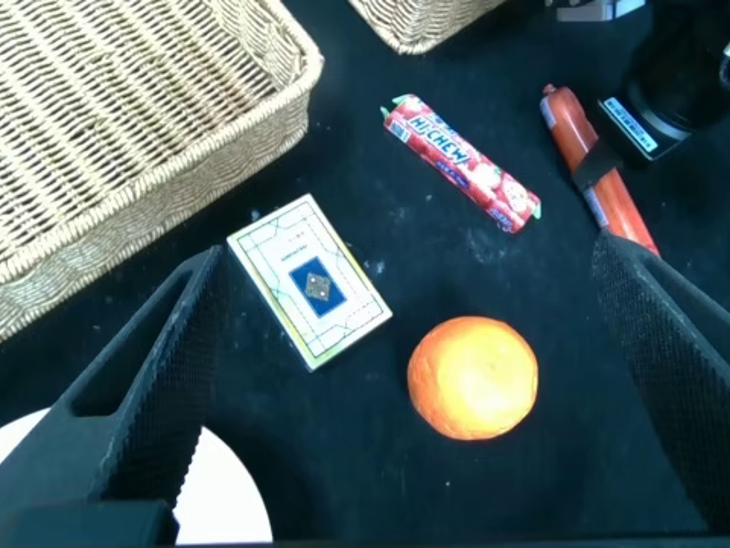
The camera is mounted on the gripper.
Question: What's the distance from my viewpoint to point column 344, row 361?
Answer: I'd say 30.7 centimeters.

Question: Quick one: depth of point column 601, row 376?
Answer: 34.1 centimeters or so.

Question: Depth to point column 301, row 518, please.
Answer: Looks like 27.9 centimeters.

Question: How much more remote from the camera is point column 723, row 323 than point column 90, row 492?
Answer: 2.4 centimeters behind.

